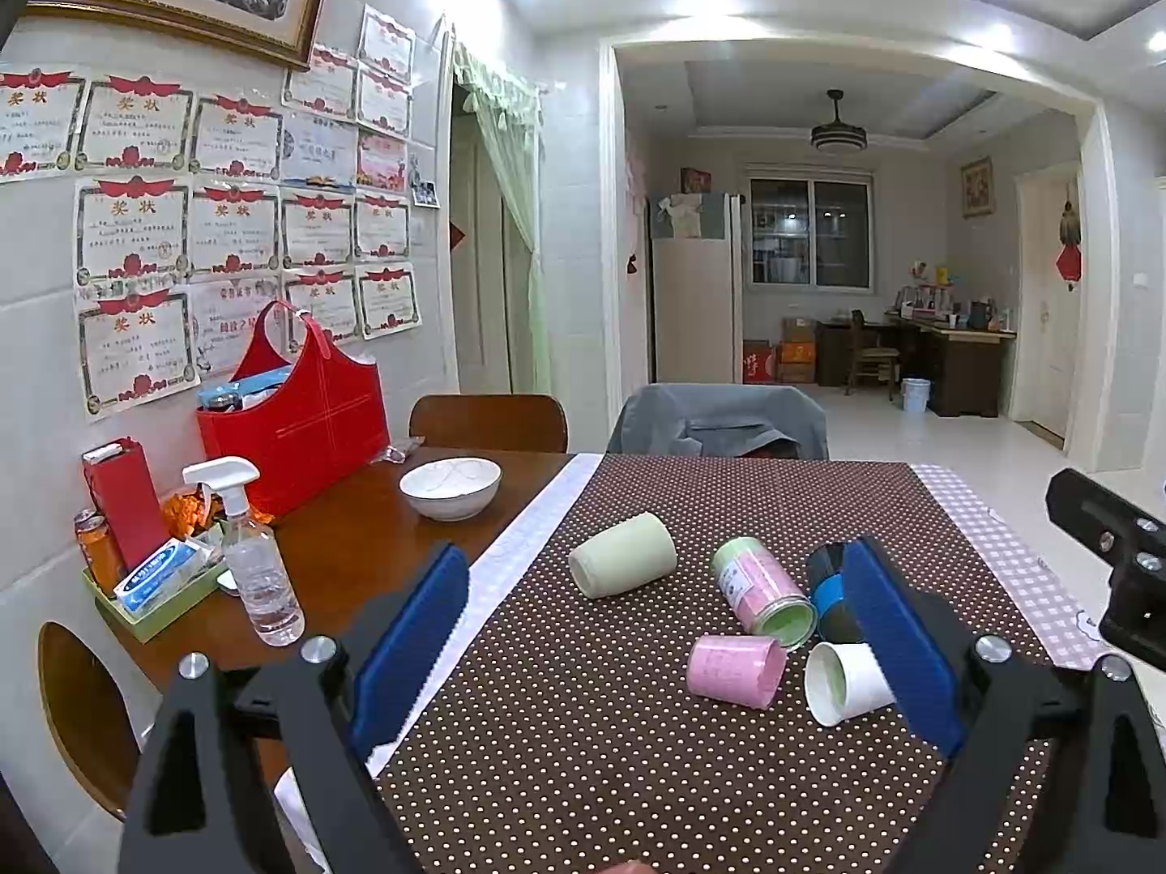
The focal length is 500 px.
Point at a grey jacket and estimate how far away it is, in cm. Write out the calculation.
Location: (718, 422)
Edge pixels: (617, 418), (825, 423)
Apparent span = √((825 − 617)² + (423 − 418)²) = 208 px
Physical span ≈ 50.6 cm
Depth = focal length × physical span ÷ apparent span = 500 × 50.6 ÷ 208 = 121.6 cm
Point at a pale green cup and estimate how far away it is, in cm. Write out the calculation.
Location: (622, 556)
Edge pixels: (609, 528), (635, 589)
Apparent span = √((635 − 609)² + (589 − 528)²) = 66 px
Physical span ≈ 7.4 cm
Depth = focal length × physical span ÷ apparent span = 500 × 7.4 ÷ 66 = 56.1 cm
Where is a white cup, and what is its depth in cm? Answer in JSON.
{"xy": [847, 683], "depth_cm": 31.5}
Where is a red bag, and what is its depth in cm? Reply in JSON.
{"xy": [305, 418], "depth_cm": 76.4}
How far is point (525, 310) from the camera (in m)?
2.502
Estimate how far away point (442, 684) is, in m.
0.385
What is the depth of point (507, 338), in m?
2.532
